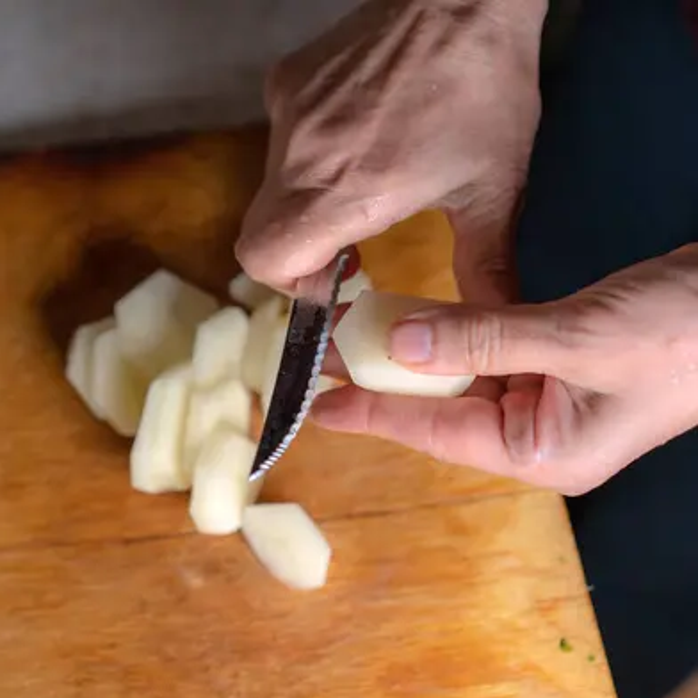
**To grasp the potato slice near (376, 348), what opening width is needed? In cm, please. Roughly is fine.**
about 4 cm

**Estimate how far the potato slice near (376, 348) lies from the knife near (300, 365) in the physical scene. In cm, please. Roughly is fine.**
about 3 cm

